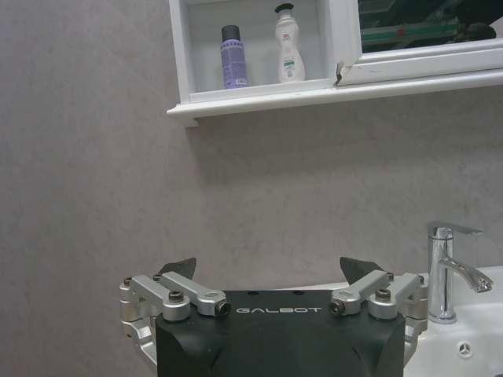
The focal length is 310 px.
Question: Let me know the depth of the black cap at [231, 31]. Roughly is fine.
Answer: The camera is 55 cm from the black cap at [231, 31].

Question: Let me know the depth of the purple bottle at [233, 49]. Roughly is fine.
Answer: The camera is 56 cm from the purple bottle at [233, 49].

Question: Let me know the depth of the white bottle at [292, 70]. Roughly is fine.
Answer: The camera is 56 cm from the white bottle at [292, 70].

